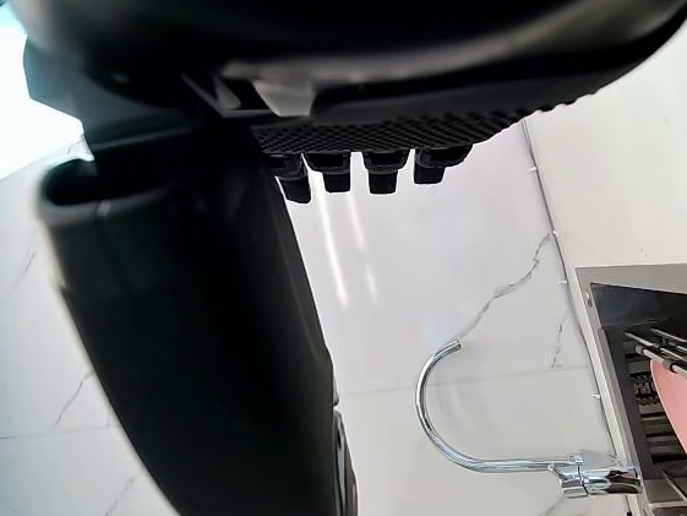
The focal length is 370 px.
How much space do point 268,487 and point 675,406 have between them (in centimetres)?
52.5

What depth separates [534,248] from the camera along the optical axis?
65.8cm

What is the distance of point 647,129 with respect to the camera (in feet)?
0.963

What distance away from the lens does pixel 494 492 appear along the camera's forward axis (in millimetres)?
665

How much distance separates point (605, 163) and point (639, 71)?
125 millimetres

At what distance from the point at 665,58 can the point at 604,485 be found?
54.5 cm

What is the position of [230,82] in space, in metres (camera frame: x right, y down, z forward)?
(-0.017, -0.027, 0.057)

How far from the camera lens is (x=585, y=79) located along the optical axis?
0.058m

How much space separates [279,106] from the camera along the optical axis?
0.062 meters

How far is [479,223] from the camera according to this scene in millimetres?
695

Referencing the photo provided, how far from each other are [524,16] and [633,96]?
35.1cm

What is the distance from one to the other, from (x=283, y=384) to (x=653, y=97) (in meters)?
0.357

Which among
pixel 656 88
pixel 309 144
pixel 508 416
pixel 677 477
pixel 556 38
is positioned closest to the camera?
pixel 556 38

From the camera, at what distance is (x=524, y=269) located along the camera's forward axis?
66.2 cm

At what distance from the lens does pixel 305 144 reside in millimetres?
85

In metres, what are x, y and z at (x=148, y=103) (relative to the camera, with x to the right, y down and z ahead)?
(-0.029, -0.023, 0.055)

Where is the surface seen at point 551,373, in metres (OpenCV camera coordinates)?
(0.367, 0.203, 0.639)

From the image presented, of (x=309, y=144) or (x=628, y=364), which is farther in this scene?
(x=628, y=364)

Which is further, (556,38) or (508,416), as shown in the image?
(508,416)

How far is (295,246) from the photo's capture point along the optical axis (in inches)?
3.04

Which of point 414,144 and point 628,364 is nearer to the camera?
point 414,144

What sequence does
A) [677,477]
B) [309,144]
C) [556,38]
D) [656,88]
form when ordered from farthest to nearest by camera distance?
1. [677,477]
2. [656,88]
3. [309,144]
4. [556,38]

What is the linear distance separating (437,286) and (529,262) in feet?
0.559
